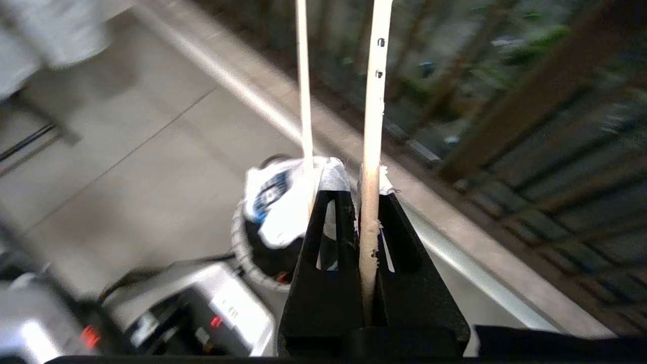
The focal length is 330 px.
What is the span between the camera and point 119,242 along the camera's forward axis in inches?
48.67

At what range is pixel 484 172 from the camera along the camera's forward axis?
969mm

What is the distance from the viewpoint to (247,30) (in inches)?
49.03

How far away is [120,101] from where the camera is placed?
1.465 m

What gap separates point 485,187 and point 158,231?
1172 mm

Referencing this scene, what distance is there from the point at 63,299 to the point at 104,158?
3.864 ft

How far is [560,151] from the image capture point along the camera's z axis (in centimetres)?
73.4

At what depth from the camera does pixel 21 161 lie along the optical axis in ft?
4.335

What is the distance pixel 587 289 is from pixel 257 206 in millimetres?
1028

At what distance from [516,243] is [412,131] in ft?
1.591

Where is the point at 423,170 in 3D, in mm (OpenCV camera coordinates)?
(331, -44, 1095)

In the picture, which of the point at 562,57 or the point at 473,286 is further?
the point at 473,286

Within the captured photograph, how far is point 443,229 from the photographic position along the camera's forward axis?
42.62 inches

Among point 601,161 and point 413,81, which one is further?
point 413,81

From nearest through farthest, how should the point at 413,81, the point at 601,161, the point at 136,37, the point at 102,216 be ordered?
1. the point at 601,161
2. the point at 413,81
3. the point at 102,216
4. the point at 136,37

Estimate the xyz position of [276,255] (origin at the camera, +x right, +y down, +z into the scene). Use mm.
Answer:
(-144, 212, 976)

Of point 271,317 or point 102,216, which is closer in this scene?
point 271,317

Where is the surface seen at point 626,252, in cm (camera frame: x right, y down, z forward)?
(75.7, 17.2, 81.5)

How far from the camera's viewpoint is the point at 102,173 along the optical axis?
52.43 inches

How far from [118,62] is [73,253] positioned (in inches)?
35.42

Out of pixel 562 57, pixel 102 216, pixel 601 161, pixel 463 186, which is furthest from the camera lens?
pixel 102 216

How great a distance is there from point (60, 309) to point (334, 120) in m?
0.969

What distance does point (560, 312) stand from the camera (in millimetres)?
1008
